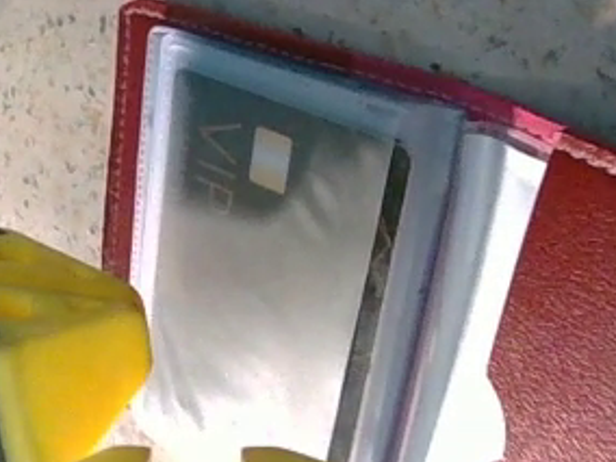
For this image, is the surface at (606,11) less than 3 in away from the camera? No
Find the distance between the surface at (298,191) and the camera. Around 6.1 in.
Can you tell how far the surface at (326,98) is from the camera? Around 5.8 in.
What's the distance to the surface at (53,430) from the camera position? Maybe 5.5 in.
